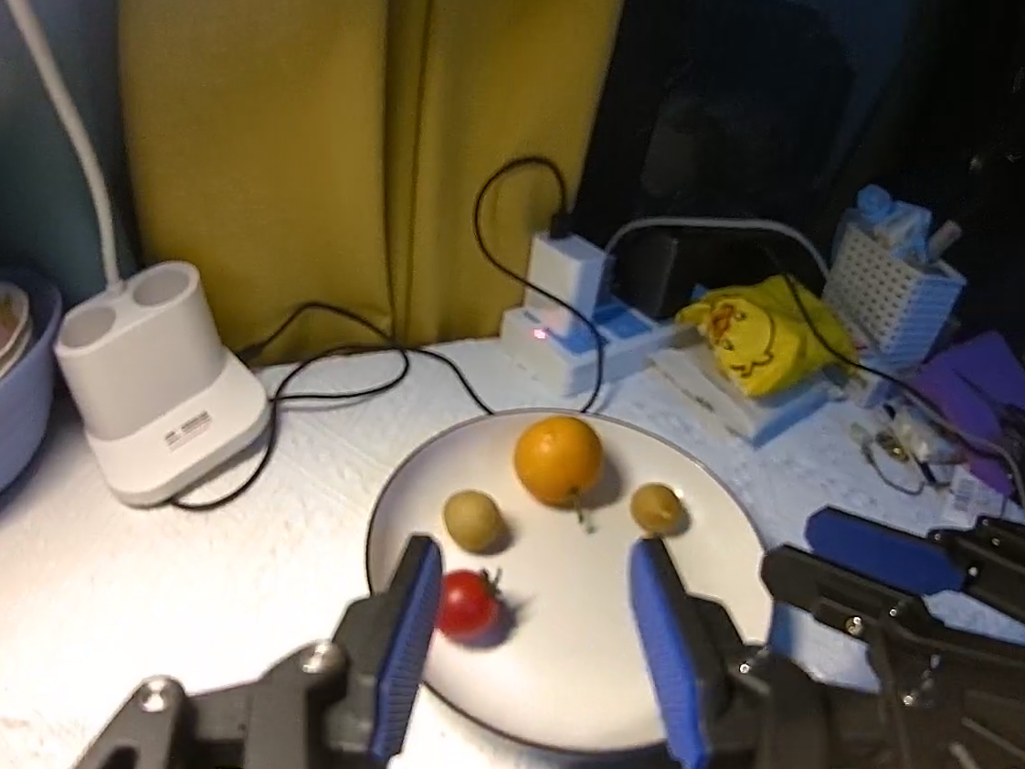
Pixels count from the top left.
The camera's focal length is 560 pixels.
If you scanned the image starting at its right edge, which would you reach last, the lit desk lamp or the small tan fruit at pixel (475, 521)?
The lit desk lamp

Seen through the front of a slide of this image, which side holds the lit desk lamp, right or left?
Left

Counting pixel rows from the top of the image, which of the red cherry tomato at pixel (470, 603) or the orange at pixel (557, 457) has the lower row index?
The orange

